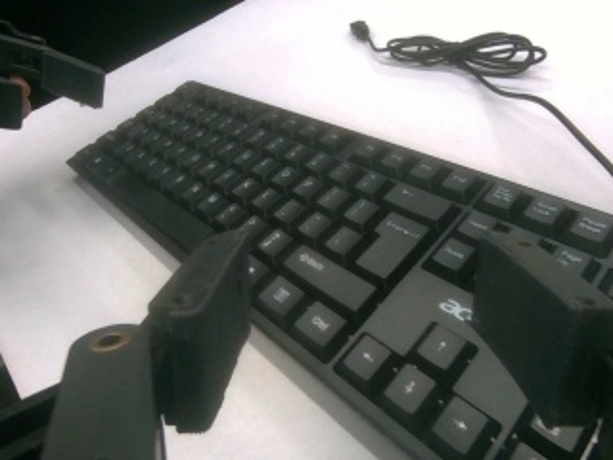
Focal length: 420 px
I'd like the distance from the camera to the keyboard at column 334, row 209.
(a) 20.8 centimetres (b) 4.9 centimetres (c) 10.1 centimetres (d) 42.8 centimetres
a

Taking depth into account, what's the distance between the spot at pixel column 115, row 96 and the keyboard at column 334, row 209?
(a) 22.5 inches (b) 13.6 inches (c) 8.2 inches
b

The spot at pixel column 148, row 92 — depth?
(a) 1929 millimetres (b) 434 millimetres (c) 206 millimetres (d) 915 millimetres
b

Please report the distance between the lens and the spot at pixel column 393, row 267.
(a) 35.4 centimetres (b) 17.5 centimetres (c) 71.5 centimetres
b

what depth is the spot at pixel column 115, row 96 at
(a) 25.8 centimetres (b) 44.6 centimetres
b

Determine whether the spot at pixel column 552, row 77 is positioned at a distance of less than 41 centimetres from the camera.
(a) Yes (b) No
a

